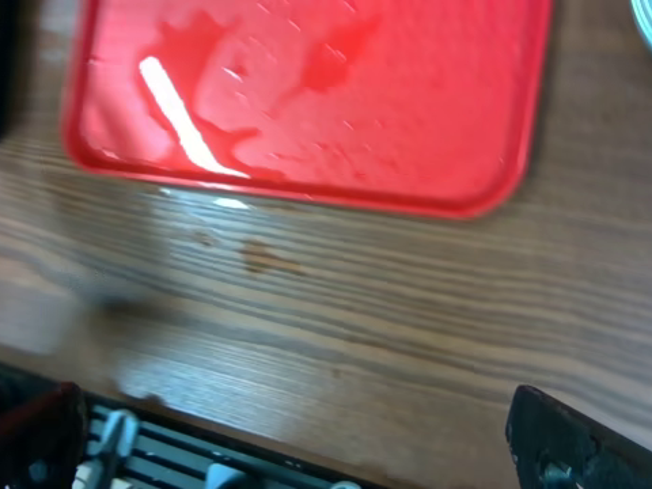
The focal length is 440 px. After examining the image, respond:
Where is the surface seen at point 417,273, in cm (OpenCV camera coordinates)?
(7.0, 2.3, 34.6)

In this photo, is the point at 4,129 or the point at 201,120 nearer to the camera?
the point at 201,120

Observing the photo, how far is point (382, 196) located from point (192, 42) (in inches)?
8.91

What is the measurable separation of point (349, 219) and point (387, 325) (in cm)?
8.9

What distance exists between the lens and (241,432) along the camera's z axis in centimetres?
37.3

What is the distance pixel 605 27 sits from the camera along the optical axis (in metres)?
0.325

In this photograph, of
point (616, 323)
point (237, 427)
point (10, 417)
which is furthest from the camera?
point (237, 427)

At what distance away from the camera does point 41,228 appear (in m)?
0.425

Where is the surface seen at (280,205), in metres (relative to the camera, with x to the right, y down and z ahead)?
(-0.039, -0.033, 0.372)

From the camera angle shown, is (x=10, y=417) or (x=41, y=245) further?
(x=41, y=245)

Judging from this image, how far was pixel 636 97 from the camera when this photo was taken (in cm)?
31.9

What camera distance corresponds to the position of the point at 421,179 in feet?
1.137

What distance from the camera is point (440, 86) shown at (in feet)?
1.135

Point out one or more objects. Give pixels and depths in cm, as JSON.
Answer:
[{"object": "black rail", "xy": [207, 455], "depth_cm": 36.7}]

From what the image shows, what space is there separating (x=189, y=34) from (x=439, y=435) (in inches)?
15.82

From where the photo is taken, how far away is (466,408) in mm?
335

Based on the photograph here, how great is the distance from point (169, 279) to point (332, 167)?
0.178m

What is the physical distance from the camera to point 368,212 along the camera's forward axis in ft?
1.168
